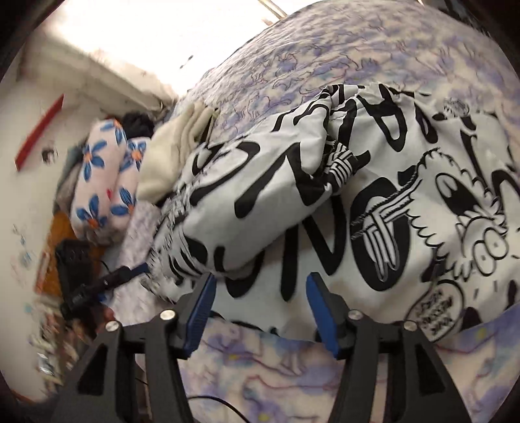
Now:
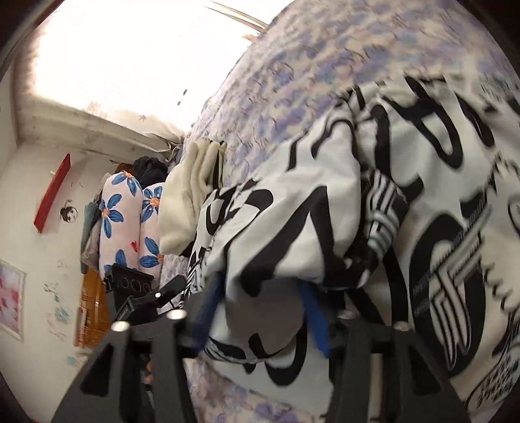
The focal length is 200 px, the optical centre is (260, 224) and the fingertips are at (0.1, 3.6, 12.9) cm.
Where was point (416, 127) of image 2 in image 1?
[374, 119]
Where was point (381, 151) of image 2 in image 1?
[344, 131]
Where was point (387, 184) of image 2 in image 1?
[346, 149]
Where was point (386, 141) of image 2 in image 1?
[350, 124]
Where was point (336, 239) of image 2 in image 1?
[303, 166]
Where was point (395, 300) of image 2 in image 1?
[337, 228]
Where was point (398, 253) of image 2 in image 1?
[343, 199]
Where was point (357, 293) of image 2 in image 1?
[308, 221]
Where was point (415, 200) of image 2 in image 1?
[362, 167]
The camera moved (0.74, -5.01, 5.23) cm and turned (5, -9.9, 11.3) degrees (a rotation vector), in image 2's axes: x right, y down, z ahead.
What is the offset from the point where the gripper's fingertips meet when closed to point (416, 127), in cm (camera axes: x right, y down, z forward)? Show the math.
Match in image 1: (374, 119)
Lens distortion: too large to triangulate
Depth by eye ≈ 11.0 cm
Right of the camera ≈ 12.6 cm
Down from the camera ≈ -7.8 cm
Offset = (right, down, depth) − fingertips = (12.6, -7.8, 11.0) − (0.1, 3.6, 12.9) = (12.5, -11.4, -1.9) cm
Would the fingertips close on that exact spot? no
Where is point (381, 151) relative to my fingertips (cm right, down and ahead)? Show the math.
Match in image 1: (344, 131)
Lens distortion: too large to triangulate
Depth by eye ≈ 13.8 cm
Right of the camera ≈ 10.2 cm
Down from the camera ≈ -6.1 cm
Offset = (right, down, depth) − fingertips = (10.2, -6.1, 13.8) − (0.1, 3.6, 12.9) = (10.1, -9.7, 0.9) cm
Would the fingertips close on that exact spot? no
